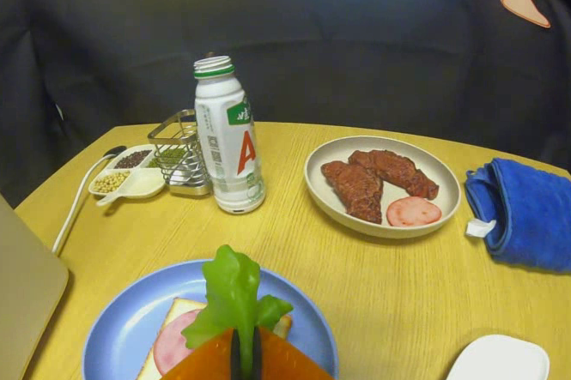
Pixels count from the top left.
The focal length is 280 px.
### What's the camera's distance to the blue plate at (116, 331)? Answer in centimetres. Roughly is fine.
Roughly 21 cm

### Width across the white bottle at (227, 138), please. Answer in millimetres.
Roughly 56 mm

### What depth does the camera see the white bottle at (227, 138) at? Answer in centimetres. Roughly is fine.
Roughly 27 cm

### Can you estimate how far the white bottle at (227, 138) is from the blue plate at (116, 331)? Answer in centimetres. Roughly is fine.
Roughly 24 cm

